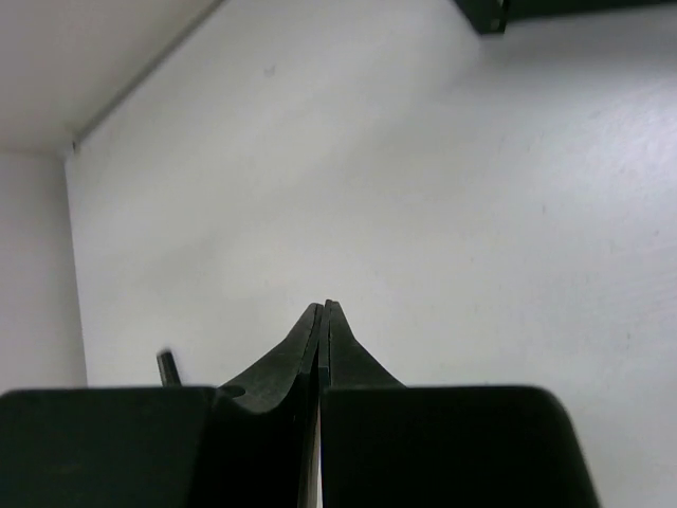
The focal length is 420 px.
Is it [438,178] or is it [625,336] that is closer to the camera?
[625,336]

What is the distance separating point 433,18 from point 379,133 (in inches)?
3.85

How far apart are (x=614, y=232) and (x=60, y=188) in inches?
34.89

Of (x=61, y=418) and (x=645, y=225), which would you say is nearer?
(x=61, y=418)

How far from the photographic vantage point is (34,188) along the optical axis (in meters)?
0.75

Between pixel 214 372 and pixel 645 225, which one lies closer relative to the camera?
pixel 645 225

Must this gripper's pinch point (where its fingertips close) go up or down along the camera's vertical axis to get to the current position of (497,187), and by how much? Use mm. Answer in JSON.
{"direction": "up", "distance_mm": 69}

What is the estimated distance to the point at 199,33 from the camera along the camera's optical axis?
51.3 centimetres

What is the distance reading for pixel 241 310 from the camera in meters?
0.46

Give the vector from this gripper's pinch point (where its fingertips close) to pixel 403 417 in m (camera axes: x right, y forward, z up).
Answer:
(0.010, -0.117, 0.007)

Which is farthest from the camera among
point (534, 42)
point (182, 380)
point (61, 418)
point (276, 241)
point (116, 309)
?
point (116, 309)

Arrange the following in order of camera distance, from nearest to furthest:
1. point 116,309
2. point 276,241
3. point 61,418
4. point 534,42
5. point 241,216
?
point 61,418, point 534,42, point 276,241, point 241,216, point 116,309

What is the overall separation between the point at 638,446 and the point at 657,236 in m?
0.13

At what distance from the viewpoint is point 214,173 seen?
49.0 centimetres

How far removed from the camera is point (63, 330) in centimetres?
71.8

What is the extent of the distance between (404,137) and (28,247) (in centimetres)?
70.5

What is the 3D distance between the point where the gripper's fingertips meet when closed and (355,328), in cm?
22.6

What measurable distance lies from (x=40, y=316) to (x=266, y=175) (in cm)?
53.5

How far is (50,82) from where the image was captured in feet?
1.93

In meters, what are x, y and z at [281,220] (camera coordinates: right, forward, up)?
(-0.059, 0.424, 0.037)

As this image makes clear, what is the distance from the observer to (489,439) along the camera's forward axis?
0.03 m

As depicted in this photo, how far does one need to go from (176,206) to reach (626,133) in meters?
0.48

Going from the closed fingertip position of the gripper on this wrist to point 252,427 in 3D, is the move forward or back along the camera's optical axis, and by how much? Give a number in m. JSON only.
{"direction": "back", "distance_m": 0.105}

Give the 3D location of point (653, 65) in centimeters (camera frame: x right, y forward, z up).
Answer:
(18.7, 24.7, 11.5)

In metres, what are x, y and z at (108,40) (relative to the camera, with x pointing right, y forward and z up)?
(-0.303, 0.539, 0.282)

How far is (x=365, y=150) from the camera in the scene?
14.42 inches

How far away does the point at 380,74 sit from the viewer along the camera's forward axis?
0.36m
